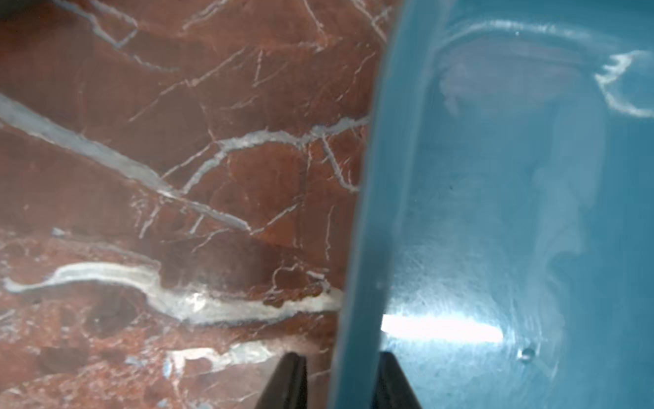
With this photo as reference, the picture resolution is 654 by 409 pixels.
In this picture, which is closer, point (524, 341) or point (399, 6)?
point (399, 6)

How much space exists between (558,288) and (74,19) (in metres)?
0.173

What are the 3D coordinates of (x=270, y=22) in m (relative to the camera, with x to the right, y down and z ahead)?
(-0.017, -0.051, 0.097)

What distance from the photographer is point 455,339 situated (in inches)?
4.69

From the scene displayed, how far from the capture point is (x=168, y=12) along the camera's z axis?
9.4 centimetres

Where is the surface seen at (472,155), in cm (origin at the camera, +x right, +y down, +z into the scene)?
(4.6, -1.5, 10.3)

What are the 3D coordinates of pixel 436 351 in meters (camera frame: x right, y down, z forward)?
(0.039, 0.048, 0.120)

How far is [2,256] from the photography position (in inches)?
4.22

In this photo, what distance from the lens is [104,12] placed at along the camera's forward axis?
9.3cm

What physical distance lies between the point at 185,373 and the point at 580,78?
15.9cm

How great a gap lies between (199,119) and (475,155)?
8.7 centimetres

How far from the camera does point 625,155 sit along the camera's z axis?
10.6 centimetres

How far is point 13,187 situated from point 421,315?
0.134 m

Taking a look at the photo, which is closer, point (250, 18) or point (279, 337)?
point (250, 18)

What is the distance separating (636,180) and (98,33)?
6.88 inches

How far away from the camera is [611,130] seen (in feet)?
0.338

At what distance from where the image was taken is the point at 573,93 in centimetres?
9.9

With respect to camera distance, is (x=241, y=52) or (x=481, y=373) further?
(x=481, y=373)

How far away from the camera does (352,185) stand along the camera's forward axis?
109mm

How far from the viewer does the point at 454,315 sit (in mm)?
117

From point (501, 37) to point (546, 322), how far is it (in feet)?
0.308
